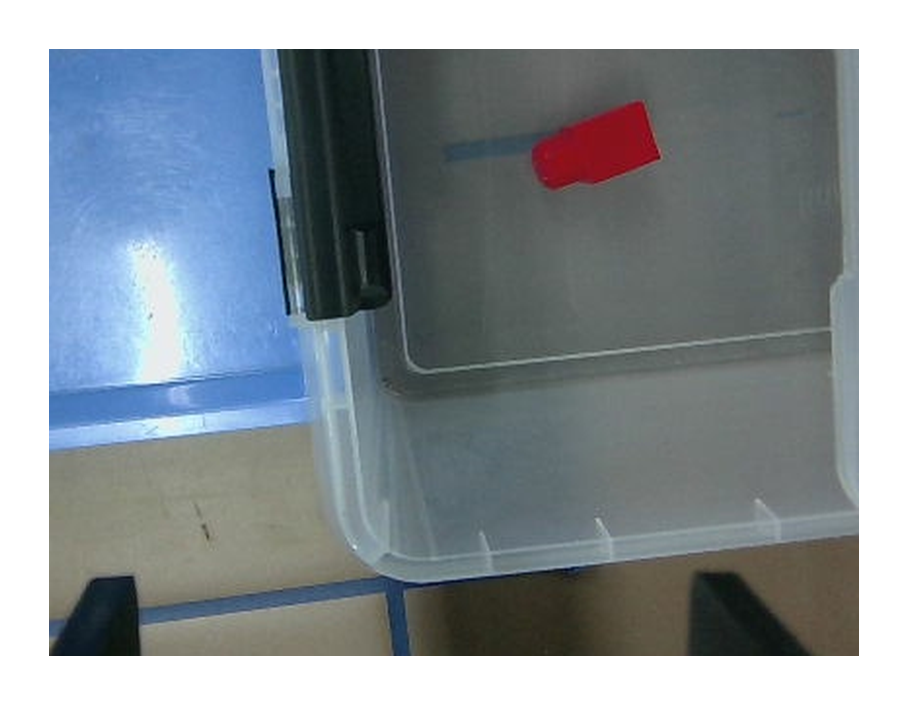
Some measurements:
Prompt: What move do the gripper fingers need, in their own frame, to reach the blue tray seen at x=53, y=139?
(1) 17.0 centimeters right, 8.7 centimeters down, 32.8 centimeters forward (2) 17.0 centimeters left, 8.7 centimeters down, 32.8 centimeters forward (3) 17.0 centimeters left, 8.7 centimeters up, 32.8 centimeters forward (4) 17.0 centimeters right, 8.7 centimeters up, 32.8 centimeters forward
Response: (3)

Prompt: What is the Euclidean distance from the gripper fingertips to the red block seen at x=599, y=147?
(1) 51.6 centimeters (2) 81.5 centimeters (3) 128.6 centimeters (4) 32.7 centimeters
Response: (4)

